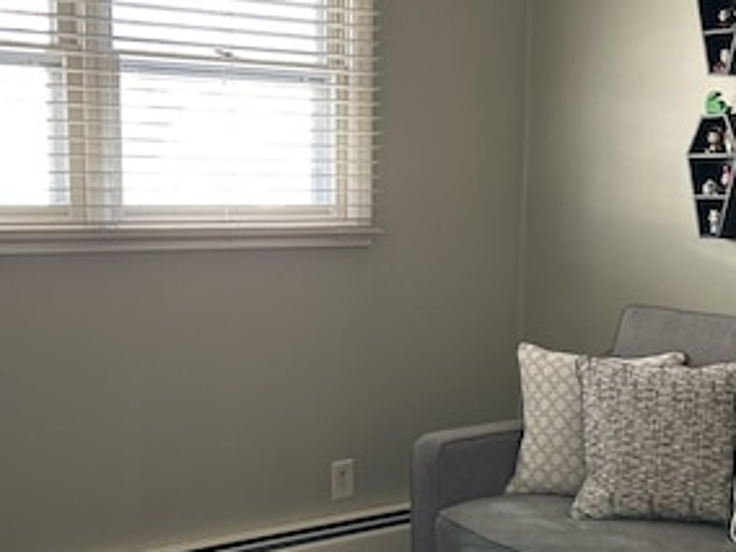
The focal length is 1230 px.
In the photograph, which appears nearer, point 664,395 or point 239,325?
point 664,395

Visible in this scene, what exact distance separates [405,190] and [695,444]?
1407 mm

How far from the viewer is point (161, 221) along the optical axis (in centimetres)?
346

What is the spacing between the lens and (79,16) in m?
3.31

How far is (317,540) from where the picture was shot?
3.79 metres

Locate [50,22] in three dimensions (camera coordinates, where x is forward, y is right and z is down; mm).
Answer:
(3283, -829, -661)

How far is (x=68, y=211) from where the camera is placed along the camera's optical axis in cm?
334

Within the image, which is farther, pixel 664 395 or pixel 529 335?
pixel 529 335

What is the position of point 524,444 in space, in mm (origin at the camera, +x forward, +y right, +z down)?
(3221, 413, 444)

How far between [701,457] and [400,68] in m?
1.64

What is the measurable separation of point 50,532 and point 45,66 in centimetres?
125

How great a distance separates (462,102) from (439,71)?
0.14 m

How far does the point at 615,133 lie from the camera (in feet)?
12.8

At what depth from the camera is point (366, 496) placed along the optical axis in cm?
397

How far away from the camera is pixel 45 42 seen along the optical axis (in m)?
3.27

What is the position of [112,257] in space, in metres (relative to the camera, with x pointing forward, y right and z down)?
(3.40, -0.70, -0.05)

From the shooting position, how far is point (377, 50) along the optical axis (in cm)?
387

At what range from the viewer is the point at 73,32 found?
10.9 ft

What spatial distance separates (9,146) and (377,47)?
1.20 meters

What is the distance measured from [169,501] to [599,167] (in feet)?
5.59

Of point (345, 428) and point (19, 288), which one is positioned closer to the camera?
point (19, 288)
